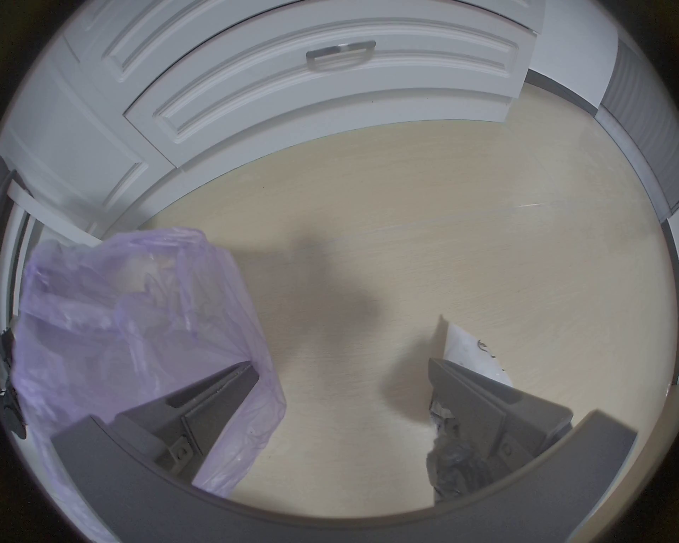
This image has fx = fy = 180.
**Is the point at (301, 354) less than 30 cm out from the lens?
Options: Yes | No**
Yes

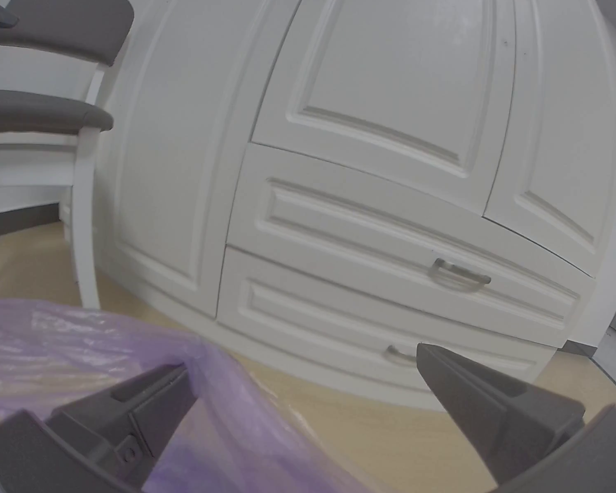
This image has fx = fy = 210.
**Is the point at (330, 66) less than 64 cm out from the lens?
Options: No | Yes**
Yes

